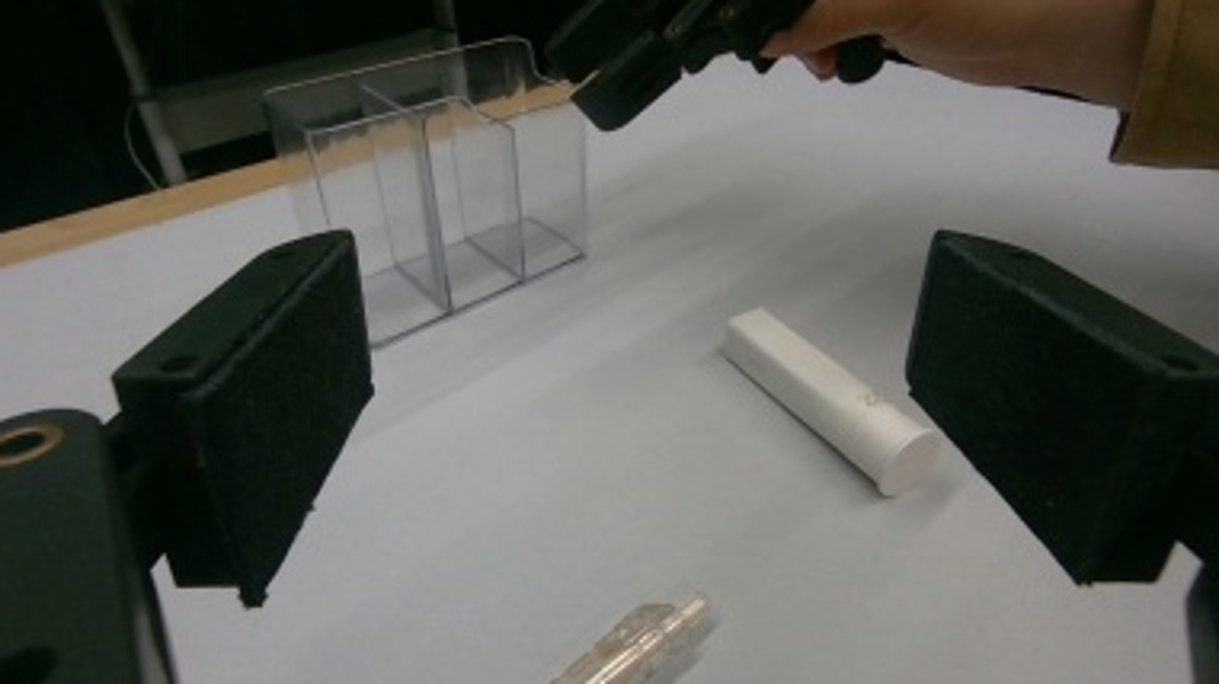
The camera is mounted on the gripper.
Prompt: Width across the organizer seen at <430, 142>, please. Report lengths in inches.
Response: 5.2 inches.

